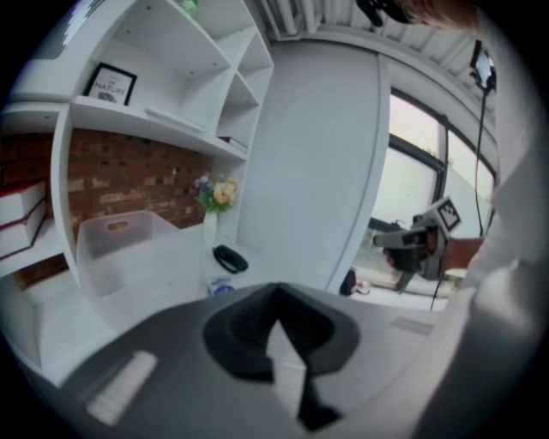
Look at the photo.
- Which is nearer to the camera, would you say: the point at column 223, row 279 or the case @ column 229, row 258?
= point at column 223, row 279
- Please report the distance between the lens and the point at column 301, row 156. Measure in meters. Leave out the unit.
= 0.867
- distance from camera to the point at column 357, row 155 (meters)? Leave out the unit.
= 0.773
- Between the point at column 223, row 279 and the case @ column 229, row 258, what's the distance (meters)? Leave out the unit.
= 0.111
